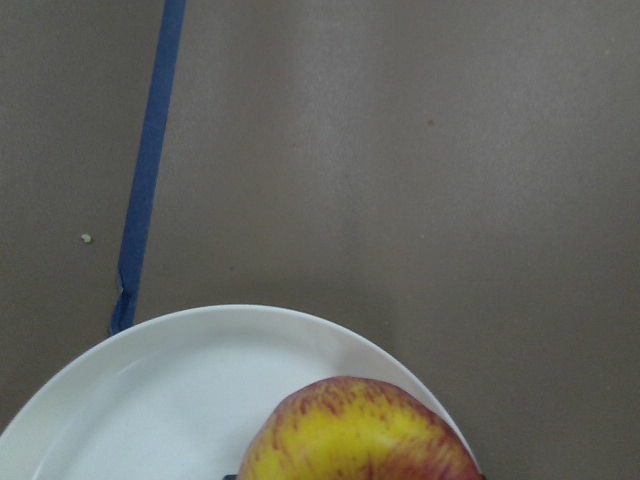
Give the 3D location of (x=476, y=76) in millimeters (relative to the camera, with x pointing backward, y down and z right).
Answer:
(-217, -78, 73)

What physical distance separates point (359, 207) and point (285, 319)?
5.9 cm

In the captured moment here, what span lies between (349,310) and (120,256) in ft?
0.320

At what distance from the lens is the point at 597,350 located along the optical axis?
19.5 centimetres

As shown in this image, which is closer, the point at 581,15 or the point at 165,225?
the point at 165,225

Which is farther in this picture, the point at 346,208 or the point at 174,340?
the point at 346,208

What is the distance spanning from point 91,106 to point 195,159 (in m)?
0.052

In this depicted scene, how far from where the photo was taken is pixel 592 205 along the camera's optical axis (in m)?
0.208

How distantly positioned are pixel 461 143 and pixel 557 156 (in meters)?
0.045

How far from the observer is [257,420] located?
179 mm

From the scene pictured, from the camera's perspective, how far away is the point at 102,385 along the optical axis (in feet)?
0.562

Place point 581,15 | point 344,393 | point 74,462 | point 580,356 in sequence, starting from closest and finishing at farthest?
1. point 344,393
2. point 74,462
3. point 580,356
4. point 581,15

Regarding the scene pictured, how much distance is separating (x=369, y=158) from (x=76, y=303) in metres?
0.137

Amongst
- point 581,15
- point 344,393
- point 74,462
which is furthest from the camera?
point 581,15

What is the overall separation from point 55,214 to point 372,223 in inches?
5.27

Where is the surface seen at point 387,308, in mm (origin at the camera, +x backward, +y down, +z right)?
(-194, 27, 28)

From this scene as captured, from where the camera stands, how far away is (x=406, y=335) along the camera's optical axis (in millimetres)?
193

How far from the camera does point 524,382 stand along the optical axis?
0.627ft

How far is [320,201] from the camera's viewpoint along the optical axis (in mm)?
202

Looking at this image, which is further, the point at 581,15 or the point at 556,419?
the point at 581,15

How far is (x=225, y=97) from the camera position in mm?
209

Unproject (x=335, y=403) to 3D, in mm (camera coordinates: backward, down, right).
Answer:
(-143, 49, 5)

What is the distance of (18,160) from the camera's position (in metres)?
0.199
